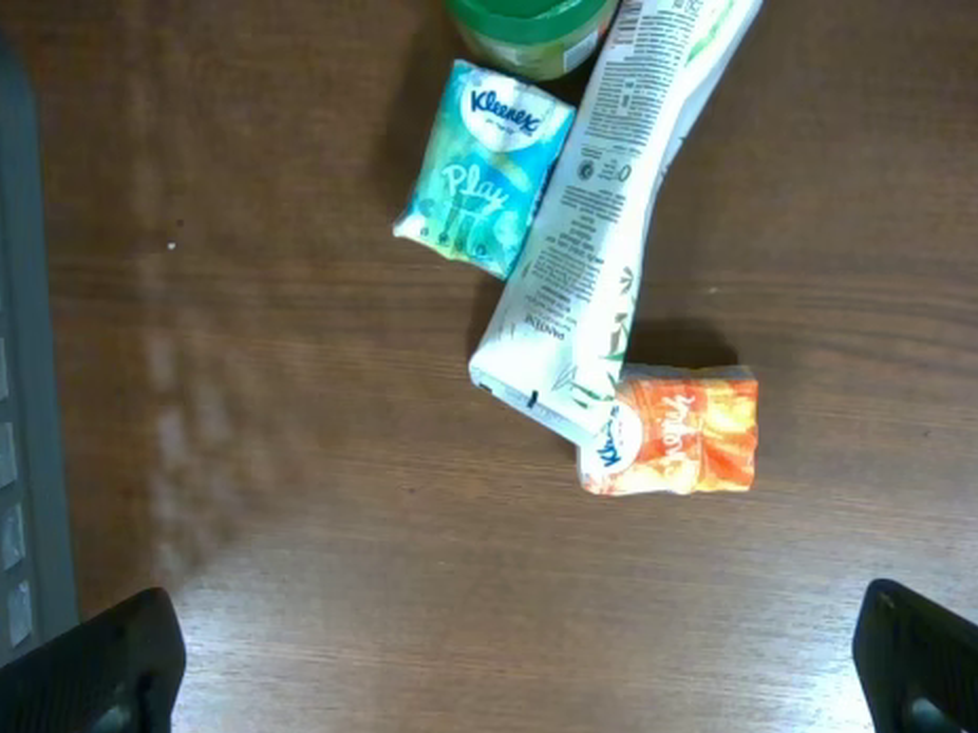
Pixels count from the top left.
does the orange packet fall within 31 centimetres of gripper tips -> Yes
Move the jaws to point at the white tube: how far each way? -> 3.0 centimetres to the right / 0.9 centimetres up
If the hand keeps moving straight where it points, how far until the fingertips are level with the white tube? -> 18.3 centimetres
What lateral offset do the fingertips have to make up to be aligned with the teal tissue pack? -> 1.5 centimetres to the left
So how far away from us is the teal tissue pack in this picture? -> 26.9 centimetres
